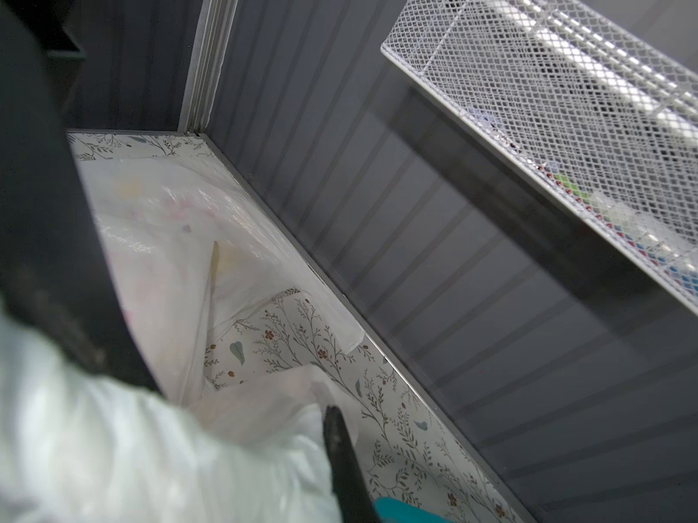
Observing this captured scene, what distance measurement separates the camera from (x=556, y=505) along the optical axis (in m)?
0.477

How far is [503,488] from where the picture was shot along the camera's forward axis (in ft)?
1.640

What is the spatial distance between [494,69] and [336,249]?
0.370 m

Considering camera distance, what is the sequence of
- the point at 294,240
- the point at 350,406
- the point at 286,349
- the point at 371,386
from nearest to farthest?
the point at 350,406 → the point at 286,349 → the point at 371,386 → the point at 294,240

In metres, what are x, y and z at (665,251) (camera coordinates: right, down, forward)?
(0.270, -0.008, 0.272)

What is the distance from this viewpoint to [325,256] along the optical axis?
60.7cm

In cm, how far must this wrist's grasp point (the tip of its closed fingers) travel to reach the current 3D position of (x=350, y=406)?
5.1

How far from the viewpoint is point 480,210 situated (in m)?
0.431

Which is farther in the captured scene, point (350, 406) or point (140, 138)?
point (140, 138)

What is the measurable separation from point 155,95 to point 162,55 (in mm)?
78

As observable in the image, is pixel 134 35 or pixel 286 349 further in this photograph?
pixel 134 35

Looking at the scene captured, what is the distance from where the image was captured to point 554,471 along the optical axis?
465 mm

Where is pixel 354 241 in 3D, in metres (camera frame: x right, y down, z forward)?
(0.006, -0.036, 0.561)

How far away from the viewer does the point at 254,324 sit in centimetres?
42.2

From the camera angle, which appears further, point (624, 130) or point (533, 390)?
point (533, 390)

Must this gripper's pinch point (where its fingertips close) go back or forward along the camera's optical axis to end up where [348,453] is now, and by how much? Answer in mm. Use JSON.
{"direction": "back", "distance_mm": 23}

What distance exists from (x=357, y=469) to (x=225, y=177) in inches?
23.65

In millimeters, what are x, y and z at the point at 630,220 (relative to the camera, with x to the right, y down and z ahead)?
(258, -35, 290)

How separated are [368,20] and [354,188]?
0.238 m

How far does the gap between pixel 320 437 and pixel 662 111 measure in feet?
1.244

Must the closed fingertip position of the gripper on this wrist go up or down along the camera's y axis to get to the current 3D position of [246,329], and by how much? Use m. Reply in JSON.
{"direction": "down", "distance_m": 0.041}

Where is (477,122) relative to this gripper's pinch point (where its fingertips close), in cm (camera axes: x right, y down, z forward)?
(12.9, -17.4, 19.5)

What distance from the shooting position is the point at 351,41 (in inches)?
18.57

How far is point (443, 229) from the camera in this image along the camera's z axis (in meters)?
0.465

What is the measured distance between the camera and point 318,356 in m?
0.451

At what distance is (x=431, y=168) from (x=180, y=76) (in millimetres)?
575

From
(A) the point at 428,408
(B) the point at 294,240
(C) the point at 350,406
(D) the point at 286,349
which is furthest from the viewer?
(B) the point at 294,240
